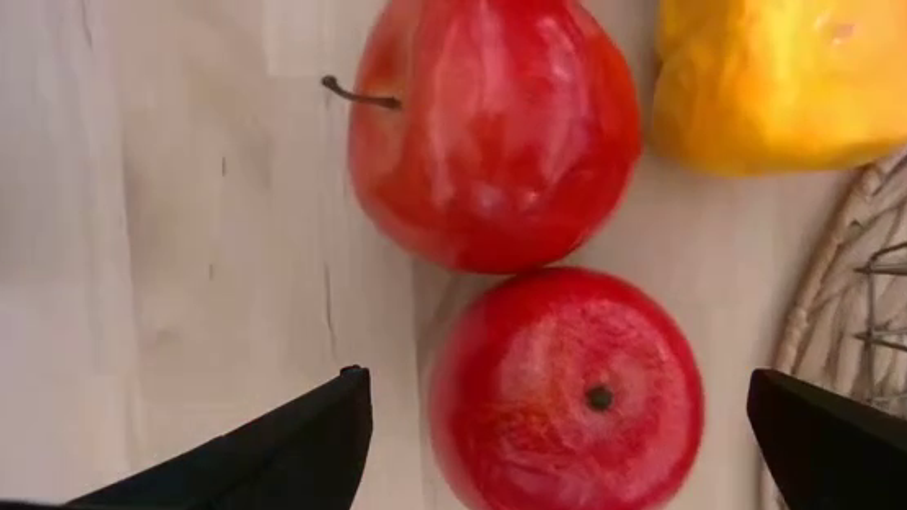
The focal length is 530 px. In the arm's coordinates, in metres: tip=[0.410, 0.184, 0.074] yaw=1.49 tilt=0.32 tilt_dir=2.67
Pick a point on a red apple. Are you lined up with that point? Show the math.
Red apple: at (566, 406)
Going straight down, the gripper lands at: (555, 373)
Gap right in the image ≈ 0.003 m
Gap up in the image ≈ -0.008 m
Image right, in the arm's axes = (cos(yaw), sin(yaw)) = (cos(1.49), sin(1.49)) = (0.081, 0.997)
Image up, in the arm's axes = (-sin(yaw), cos(yaw)) = (-0.997, 0.081)
Move = gap right * image right + gap up * image up = 0.003 * (0.081, 0.997) + (-0.008) * (-0.997, 0.081) = (0.008, 0.002) m
New position = tip + move = (0.410, 0.184) + (0.008, 0.002) = (0.418, 0.186) m
Length of the move = sqrt(0.008^2 + 0.002^2) = 0.008 m
Lined up (within 0.02 m)? 0.008 < 0.02, so yes
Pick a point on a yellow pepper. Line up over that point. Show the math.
Yellow pepper: at (817, 74)
Going straight down, the gripper lands at: (555, 373)
Gap right in the image ≈ 0.064 m
Gap up in the image ≈ 0.071 m
Image right, in the arm's axes = (cos(yaw), sin(yaw)) = (cos(1.49), sin(1.49)) = (0.081, 0.997)
Image up, in the arm's axes = (-sin(yaw), cos(yaw)) = (-0.997, 0.081)
Move = gap right * image right + gap up * image up = 0.064 * (0.081, 0.997) + 0.071 * (-0.997, 0.081) = (-0.066, 0.070) m
New position = tip + move = (0.410, 0.184) + (-0.066, 0.070) = (0.344, 0.254) m
Length of the move = sqrt((-0.066)^2 + 0.070^2) = 0.096 m
Lined up before the move (within 0.02 m)? 0.096 >= 0.02, so no
